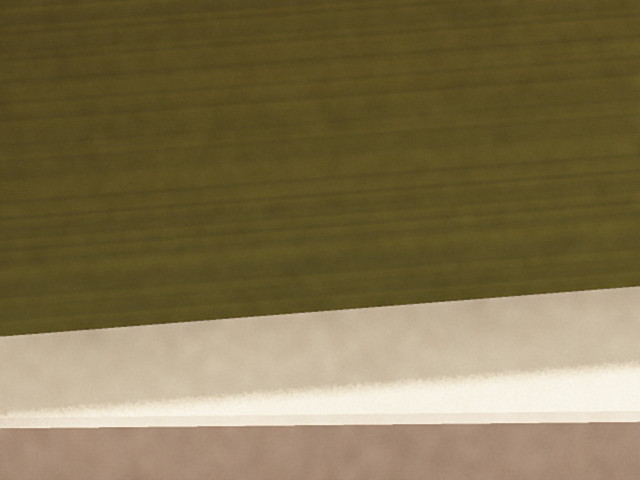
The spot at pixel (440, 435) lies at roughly 34.6 cm from the camera.
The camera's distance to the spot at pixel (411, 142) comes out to 38.9 cm.
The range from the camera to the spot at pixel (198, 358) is 38.2 cm.
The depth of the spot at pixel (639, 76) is 38.5 cm.
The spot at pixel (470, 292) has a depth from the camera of 40.7 cm.
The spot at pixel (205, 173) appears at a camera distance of 38.8 cm.
